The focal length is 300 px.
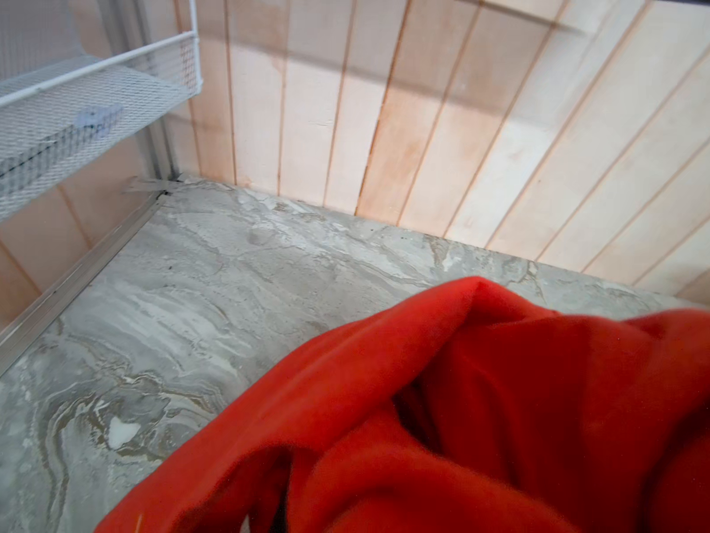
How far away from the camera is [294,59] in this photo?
335 mm

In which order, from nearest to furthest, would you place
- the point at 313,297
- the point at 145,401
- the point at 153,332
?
the point at 145,401, the point at 153,332, the point at 313,297

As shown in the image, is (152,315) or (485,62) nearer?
(152,315)

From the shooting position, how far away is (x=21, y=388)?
195 mm

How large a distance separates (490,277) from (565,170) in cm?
14.8

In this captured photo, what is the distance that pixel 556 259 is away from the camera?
0.468 m

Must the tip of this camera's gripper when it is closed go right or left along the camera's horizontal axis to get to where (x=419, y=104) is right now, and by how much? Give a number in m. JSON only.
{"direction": "right", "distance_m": 0.081}

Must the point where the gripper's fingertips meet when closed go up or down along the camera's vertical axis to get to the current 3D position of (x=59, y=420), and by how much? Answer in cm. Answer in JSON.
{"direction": "down", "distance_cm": 4.9}

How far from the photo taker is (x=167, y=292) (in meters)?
0.274

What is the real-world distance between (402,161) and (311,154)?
0.393 ft

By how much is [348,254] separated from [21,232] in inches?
12.81

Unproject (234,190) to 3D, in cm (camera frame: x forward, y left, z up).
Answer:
(39.6, 16.6, 9.6)

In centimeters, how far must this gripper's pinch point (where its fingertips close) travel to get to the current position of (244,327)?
20.0

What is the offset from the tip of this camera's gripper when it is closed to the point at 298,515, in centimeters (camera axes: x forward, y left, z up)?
(-3.2, 0.2, 0.4)

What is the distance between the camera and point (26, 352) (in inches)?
8.32

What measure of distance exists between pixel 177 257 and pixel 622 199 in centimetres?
53.6

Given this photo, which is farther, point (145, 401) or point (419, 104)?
point (419, 104)

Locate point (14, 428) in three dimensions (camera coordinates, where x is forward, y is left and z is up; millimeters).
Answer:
(180, 233, -104)

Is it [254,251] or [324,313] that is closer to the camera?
[324,313]

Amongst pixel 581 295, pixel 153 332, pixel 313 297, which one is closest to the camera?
pixel 153 332

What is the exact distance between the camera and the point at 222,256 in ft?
1.041

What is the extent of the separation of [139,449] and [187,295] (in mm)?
127

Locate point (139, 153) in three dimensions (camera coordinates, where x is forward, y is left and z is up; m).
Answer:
(0.374, 0.287, 0.140)

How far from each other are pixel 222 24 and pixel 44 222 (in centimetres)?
26.9

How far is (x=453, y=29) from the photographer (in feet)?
1.027

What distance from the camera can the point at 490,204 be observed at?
423 millimetres

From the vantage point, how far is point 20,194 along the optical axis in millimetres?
148
